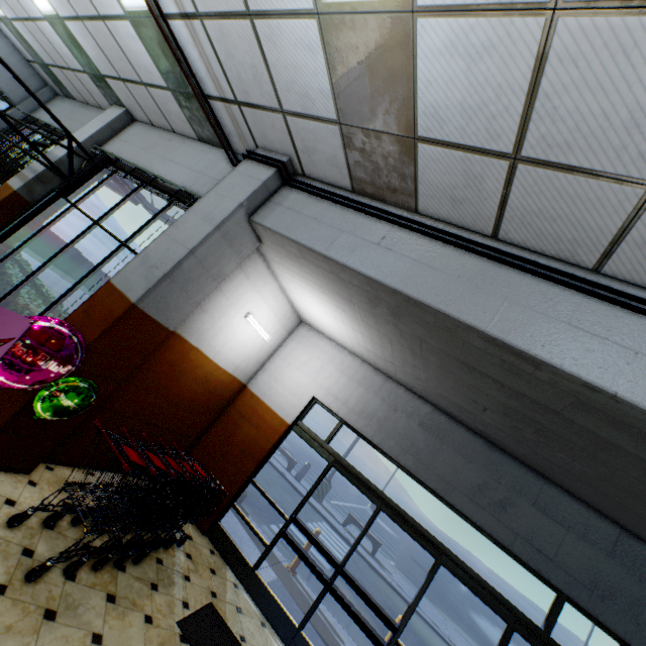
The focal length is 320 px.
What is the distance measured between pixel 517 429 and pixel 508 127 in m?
3.29

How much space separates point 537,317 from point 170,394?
5.02 metres

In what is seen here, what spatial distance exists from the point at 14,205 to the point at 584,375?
934 centimetres

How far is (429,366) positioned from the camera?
4.22 m

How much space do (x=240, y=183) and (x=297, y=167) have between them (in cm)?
81

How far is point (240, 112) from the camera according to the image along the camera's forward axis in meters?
4.39

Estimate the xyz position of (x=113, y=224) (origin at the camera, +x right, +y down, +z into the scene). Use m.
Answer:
(-41.70, -19.60, 64.31)

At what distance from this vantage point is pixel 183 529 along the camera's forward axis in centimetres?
469

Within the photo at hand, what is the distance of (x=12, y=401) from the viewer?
135 inches

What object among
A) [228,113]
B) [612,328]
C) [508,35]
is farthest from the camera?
[228,113]

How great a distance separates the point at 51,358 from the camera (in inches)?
118

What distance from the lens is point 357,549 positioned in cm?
1264

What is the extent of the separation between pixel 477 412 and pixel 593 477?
4.24 feet

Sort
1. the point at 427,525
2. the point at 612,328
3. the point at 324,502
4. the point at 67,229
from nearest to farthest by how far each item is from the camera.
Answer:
1. the point at 612,328
2. the point at 324,502
3. the point at 67,229
4. the point at 427,525

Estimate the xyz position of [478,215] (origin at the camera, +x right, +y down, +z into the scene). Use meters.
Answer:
(1.52, -1.05, 3.14)

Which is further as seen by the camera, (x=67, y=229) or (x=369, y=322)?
(x=67, y=229)

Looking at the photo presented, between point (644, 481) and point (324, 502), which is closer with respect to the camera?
point (644, 481)

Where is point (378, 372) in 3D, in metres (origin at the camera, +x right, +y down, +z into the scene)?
(1.02, 0.93, 6.00)

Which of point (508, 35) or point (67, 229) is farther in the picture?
point (67, 229)

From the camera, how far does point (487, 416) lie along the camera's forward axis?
4230 mm

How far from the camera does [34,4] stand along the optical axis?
5988 mm

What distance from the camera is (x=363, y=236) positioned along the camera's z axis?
3695 millimetres

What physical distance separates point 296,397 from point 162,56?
572 cm
